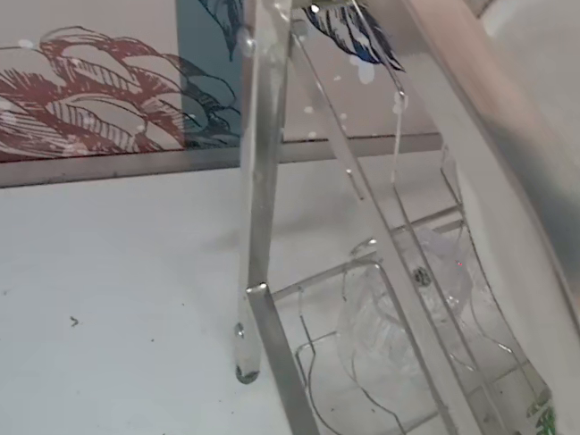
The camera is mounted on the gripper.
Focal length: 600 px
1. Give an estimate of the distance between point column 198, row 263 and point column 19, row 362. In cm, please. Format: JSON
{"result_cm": 12.4}
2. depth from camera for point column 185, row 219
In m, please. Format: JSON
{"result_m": 0.547}
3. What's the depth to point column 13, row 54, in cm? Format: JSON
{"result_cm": 50.1}
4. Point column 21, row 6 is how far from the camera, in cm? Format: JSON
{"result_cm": 46.9}
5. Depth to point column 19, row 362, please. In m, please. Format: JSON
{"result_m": 0.490}
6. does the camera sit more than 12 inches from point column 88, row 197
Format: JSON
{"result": true}
